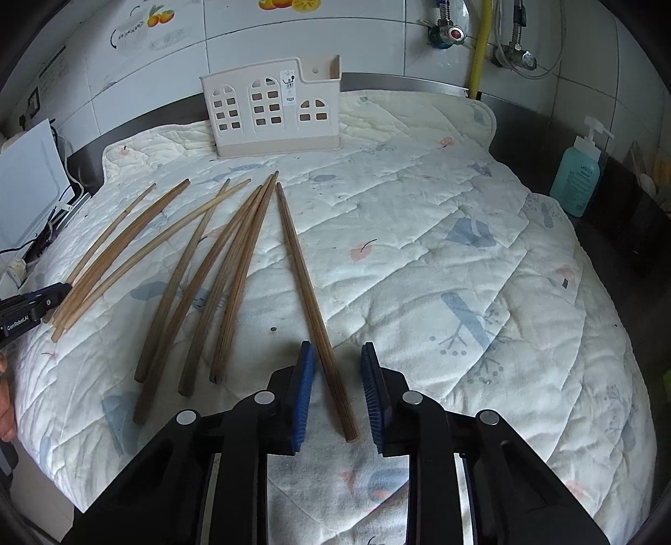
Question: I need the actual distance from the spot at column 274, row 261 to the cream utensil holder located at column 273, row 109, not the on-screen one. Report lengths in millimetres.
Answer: approximately 243 millimetres

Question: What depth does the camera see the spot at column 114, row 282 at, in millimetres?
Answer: approximately 166 millimetres

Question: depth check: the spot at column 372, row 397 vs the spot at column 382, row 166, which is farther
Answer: the spot at column 382, row 166

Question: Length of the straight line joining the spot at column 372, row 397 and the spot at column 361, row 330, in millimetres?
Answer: approximately 52 millimetres

